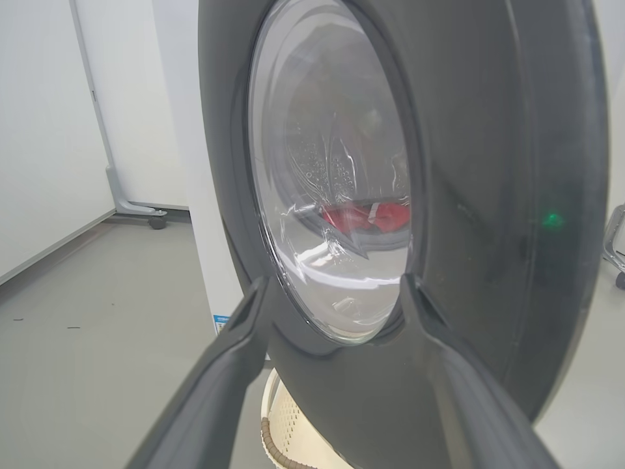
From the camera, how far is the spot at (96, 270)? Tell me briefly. The camera sees the spot at (96, 270) at a depth of 0.695 metres.
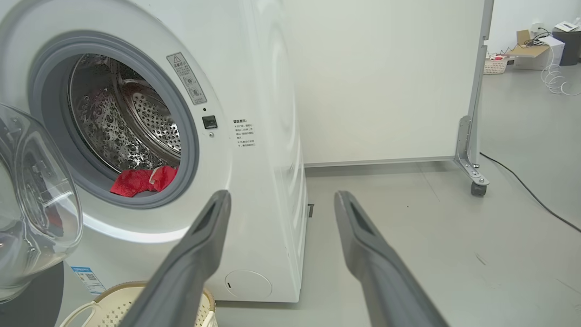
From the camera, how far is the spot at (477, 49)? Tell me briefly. The camera sees the spot at (477, 49) at a depth of 0.748 metres.
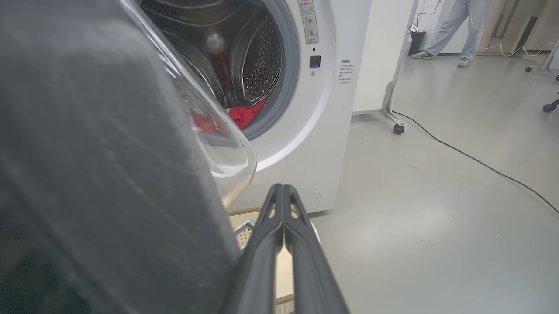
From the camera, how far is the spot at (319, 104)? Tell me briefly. The camera sees the spot at (319, 104) at a depth of 0.366 metres.
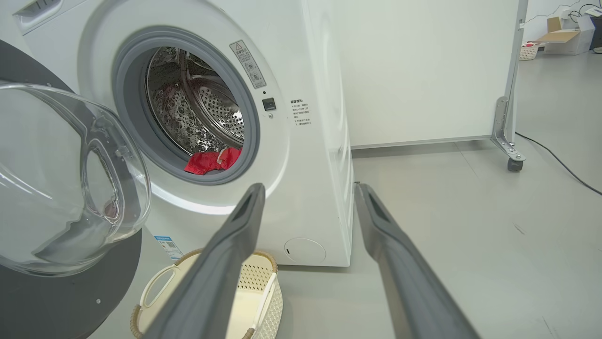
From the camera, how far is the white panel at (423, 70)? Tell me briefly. The camera sees the white panel at (423, 70) at a depth of 0.725 metres.
